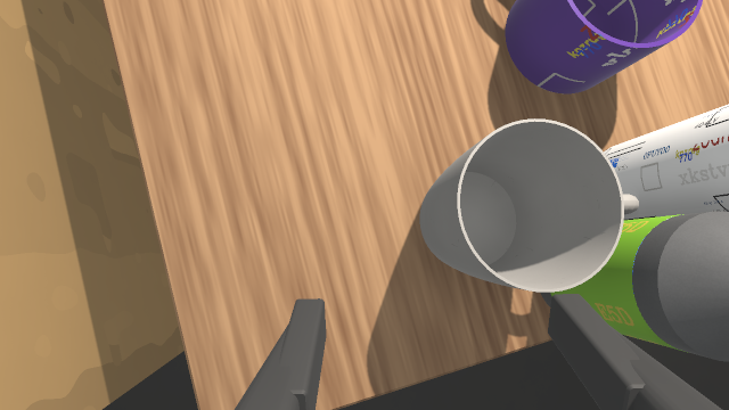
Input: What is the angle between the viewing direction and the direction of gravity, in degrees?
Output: 8 deg
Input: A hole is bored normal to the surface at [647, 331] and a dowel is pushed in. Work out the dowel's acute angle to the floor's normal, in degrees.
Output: 89 deg
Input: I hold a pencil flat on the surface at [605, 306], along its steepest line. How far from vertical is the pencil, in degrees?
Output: 0 deg
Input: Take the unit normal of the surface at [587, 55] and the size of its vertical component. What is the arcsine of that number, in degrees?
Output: 1 deg
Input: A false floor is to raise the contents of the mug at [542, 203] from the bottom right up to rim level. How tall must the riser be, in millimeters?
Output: 101mm
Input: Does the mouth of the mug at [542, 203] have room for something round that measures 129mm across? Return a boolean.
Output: false
